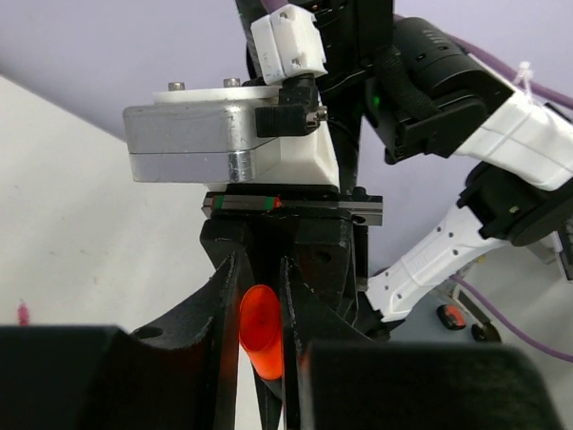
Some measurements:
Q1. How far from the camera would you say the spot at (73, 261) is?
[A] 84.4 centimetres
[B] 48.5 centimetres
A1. B

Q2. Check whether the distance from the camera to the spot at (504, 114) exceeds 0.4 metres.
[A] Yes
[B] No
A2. B

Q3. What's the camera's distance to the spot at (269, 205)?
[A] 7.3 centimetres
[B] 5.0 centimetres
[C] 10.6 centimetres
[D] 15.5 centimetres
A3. D

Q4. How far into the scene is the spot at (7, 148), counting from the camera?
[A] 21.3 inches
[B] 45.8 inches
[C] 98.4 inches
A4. A

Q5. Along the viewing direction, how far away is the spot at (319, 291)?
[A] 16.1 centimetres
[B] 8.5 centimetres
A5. A

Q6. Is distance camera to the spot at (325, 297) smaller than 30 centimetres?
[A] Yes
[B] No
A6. A

